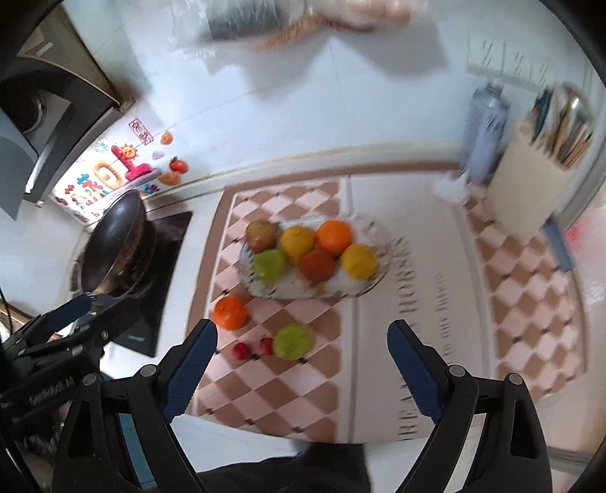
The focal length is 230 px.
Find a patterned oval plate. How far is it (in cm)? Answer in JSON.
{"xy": [369, 231], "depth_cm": 40.7}
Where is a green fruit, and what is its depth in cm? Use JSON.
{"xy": [293, 343], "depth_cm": 32.3}
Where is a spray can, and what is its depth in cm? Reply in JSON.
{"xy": [484, 142], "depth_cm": 31.4}
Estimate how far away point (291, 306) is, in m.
0.40
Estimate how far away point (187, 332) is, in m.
0.42
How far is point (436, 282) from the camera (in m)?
0.35
